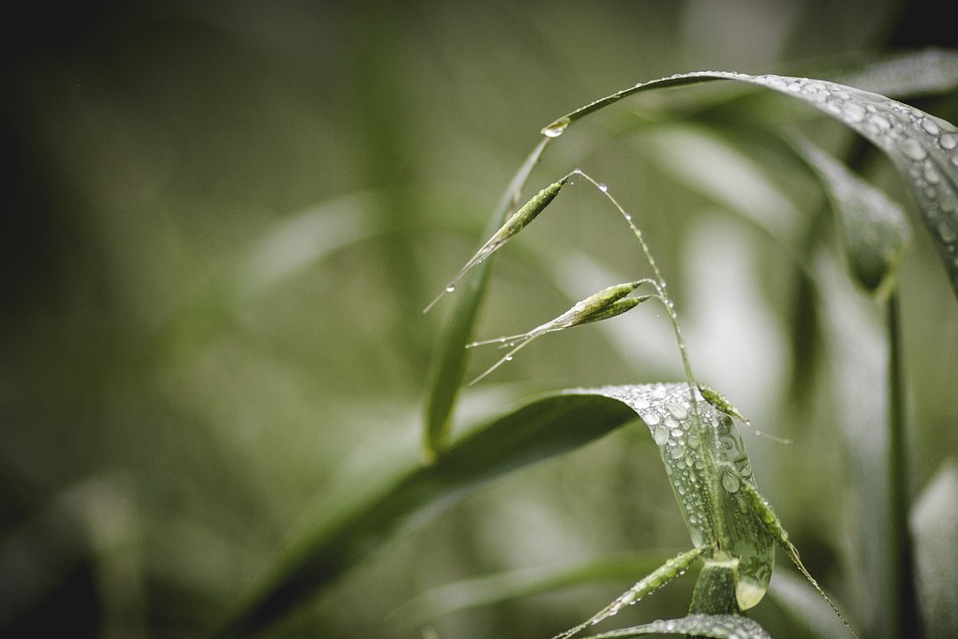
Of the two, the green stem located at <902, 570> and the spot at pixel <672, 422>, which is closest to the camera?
spot at pixel <672, 422>

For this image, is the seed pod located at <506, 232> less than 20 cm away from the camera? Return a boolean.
True

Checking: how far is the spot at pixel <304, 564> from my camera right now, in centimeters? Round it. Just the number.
12

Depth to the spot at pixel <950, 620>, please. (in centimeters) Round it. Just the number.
13

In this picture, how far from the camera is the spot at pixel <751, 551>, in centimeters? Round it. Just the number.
8

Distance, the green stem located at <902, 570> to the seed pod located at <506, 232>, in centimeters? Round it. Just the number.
8

